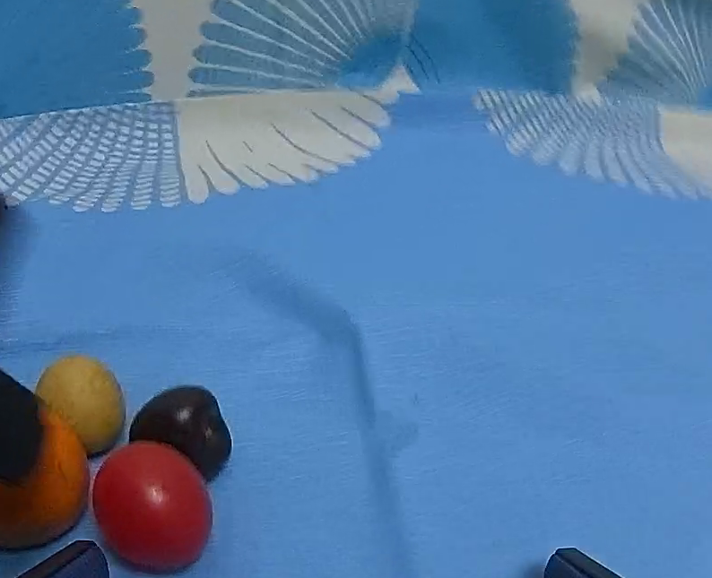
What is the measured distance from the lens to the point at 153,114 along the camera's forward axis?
14.41 inches

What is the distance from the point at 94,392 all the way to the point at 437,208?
0.182m

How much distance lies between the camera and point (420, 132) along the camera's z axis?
1.231ft

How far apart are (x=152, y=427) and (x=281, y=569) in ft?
0.164

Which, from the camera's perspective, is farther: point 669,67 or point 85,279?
point 669,67

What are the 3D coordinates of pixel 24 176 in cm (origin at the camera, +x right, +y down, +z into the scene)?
(-17.7, -6.7, 33.1)

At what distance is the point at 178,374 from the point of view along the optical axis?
0.668 feet

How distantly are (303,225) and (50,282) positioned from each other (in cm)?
10.7

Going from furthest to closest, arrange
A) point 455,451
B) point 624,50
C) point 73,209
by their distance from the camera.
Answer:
point 624,50
point 73,209
point 455,451

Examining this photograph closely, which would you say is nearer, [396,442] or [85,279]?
[396,442]

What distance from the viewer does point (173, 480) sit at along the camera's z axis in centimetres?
14.3

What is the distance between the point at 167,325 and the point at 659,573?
6.79 inches

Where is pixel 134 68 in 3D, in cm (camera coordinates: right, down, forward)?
(-13.9, -14.6, 40.1)

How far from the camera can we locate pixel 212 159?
0.343 meters

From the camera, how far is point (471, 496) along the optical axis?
0.554 ft

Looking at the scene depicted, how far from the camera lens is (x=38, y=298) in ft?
0.776

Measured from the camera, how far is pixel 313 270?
10.00 inches

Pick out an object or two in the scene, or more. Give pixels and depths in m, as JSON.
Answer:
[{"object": "red fruit", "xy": [152, 504], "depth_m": 0.138}]
